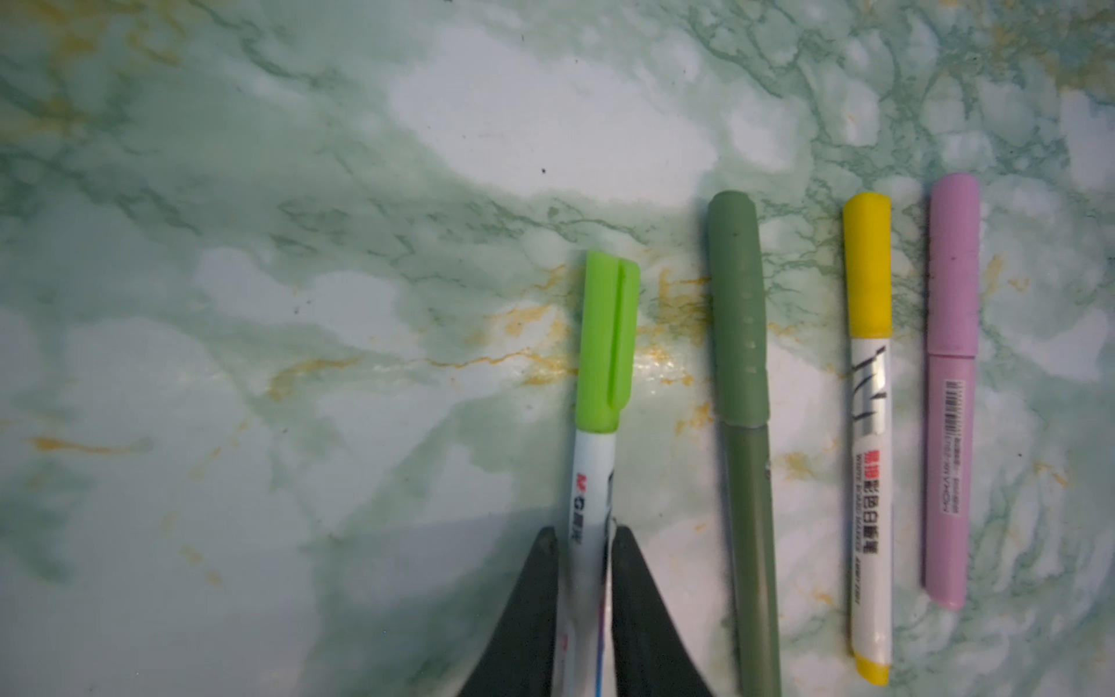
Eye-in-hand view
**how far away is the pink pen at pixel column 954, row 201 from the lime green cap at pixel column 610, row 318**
about 12.9 cm

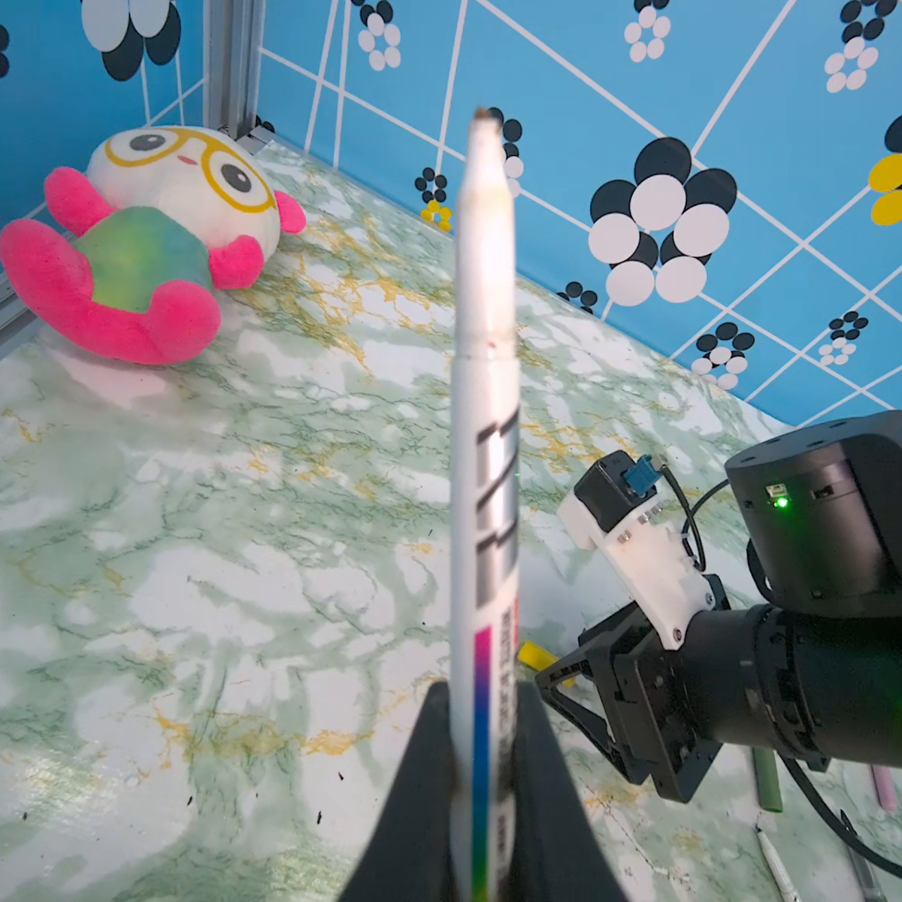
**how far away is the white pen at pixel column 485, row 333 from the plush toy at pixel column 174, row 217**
about 34.8 cm

